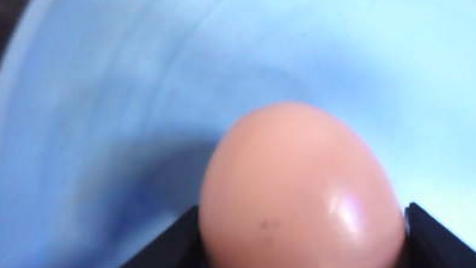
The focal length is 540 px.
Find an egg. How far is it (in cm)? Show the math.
Pixel: (301, 238)
Opposite edges: (202, 239), (403, 239)
Apparent size = 403 - 202 = 201 px
Physical size: about 3.9 cm
Distance = focal length * physical size / apparent size = 540 * 3.9 / 201 = 10.5 cm
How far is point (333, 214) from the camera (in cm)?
9.9
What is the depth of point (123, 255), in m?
0.138
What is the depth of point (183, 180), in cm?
14.9
